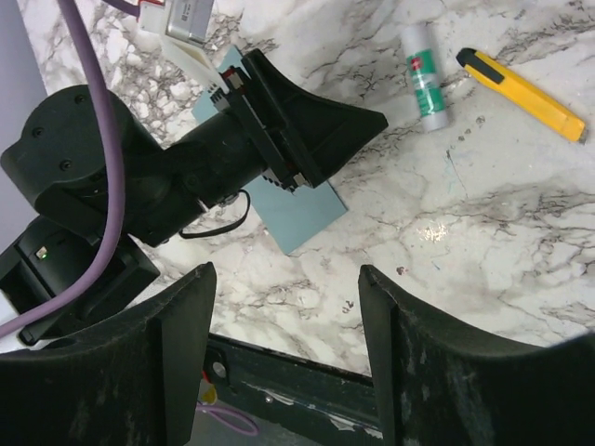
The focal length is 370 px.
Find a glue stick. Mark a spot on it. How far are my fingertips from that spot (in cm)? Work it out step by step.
Where the fingertips would meet: at (285, 273), depth ≈ 14.9 cm
Glue stick: at (414, 36), depth ≈ 29.0 cm
Forward = object depth − fingertip depth = 29.0 − 14.9 = 14.1 cm
Right of the fingertips ≈ 9.7 cm
Down from the fingertips ≈ -17.1 cm
Straight-line distance = √(forward² + right² + down²) = √(14.1² + 9.7² + (-17.1)²) = 24.2 cm
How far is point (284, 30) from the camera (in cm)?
35.7
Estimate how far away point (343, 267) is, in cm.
40.4
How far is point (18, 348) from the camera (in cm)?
22.7
